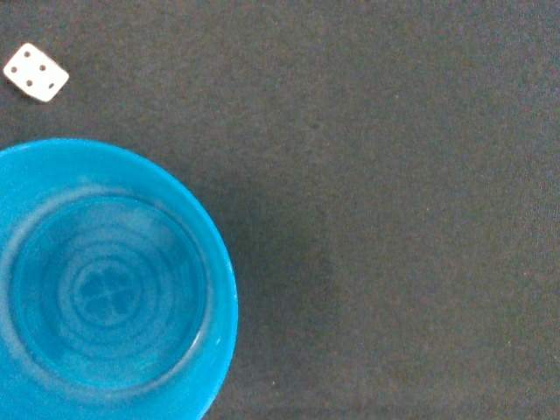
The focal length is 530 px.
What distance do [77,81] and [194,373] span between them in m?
0.13

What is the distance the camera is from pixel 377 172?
0.23 meters

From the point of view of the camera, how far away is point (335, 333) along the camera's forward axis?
0.23 metres

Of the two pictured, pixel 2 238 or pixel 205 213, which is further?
pixel 2 238

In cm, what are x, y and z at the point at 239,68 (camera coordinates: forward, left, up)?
(23.1, 1.8, 6.2)

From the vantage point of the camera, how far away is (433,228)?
228mm

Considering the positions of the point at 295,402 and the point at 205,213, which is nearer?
the point at 205,213

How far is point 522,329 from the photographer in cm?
22.7

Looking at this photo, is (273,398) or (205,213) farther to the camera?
(273,398)

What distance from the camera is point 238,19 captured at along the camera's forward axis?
231mm

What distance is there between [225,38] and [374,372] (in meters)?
0.16

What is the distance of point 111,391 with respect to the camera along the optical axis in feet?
0.75

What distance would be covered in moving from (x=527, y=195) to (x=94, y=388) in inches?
7.93

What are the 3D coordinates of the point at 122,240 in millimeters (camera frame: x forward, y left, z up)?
(230, 68, -13)

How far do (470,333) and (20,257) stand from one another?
19.4 cm

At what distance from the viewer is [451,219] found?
228mm

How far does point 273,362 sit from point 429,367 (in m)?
0.07

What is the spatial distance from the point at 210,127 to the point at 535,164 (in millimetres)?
140

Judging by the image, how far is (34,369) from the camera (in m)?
0.23

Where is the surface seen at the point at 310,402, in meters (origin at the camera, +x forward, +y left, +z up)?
(0.229, -0.012, -0.082)

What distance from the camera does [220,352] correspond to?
0.641 ft
